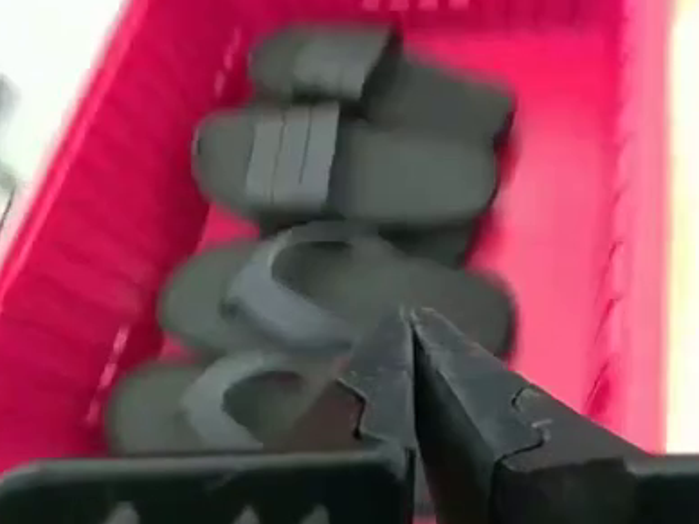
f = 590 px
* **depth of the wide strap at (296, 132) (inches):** 20
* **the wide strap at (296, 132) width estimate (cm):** 7
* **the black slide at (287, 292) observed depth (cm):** 43
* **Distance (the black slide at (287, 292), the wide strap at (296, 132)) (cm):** 15
